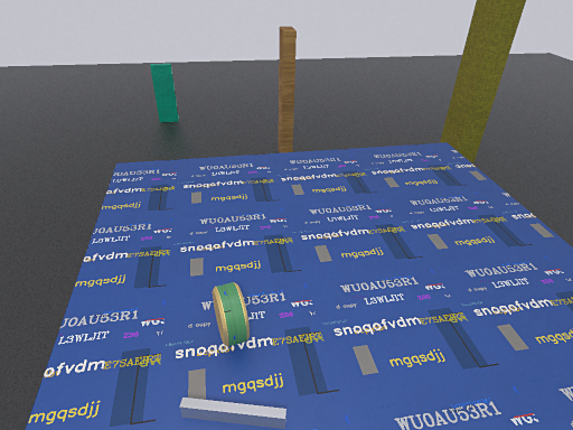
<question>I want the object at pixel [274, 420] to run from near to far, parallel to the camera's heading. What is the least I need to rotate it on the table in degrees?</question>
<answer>85</answer>
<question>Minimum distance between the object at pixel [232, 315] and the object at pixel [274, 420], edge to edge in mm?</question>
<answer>77</answer>
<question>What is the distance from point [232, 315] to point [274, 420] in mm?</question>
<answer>137</answer>
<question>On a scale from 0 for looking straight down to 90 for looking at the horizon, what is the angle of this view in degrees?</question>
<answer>55</answer>
